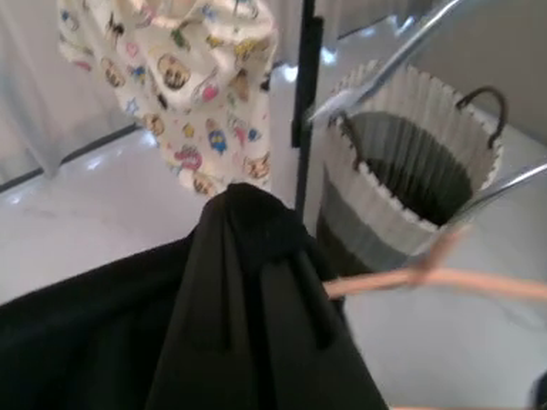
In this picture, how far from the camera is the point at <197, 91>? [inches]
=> 24.1 inches from the camera.
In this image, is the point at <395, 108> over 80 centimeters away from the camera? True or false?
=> true
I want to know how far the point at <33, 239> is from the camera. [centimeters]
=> Close to 133.9 centimeters.
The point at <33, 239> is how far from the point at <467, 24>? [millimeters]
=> Roughly 1598 millimeters.
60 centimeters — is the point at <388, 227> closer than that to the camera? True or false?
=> false
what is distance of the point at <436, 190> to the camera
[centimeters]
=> Roughly 129.2 centimeters.
